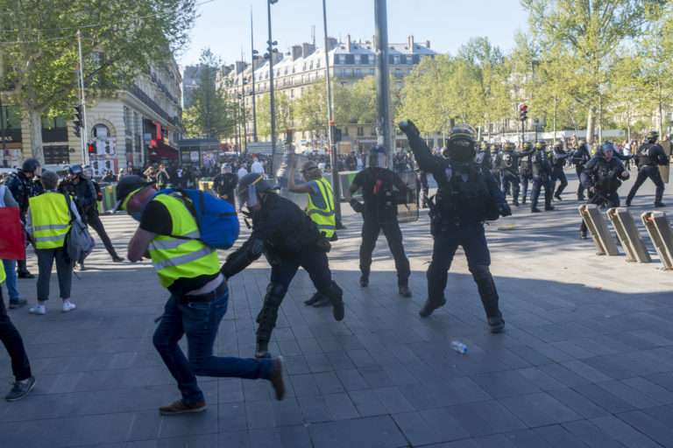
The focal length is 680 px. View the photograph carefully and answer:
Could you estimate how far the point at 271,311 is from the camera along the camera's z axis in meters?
5.52

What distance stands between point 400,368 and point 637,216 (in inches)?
426

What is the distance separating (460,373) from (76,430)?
2599 millimetres

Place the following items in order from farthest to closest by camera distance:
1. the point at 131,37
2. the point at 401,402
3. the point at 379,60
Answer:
the point at 131,37 → the point at 379,60 → the point at 401,402

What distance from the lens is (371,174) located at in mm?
7664

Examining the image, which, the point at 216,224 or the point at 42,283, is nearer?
the point at 216,224

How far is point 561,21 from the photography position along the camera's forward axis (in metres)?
41.1

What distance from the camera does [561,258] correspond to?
9766 millimetres

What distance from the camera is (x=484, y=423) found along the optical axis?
4.00m

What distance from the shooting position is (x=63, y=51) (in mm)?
29547

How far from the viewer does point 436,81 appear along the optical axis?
6656cm

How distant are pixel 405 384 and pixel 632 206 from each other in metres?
13.2

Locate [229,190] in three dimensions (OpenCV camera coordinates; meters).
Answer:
(-2.87, -0.90, 18.20)

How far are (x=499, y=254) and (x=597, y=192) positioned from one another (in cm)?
217

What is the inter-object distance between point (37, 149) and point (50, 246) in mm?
26322

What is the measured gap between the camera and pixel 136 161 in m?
50.7

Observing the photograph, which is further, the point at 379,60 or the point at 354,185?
the point at 379,60

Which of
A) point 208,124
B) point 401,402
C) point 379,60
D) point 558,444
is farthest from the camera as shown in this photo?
point 208,124

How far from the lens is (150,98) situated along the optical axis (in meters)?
60.1

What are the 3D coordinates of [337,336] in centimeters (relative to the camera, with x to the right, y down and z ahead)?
(1, 101, 609)

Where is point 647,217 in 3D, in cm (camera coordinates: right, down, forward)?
(384, -8, 842)

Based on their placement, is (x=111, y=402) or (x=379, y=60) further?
(x=379, y=60)

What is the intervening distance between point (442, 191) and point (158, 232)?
2916 millimetres
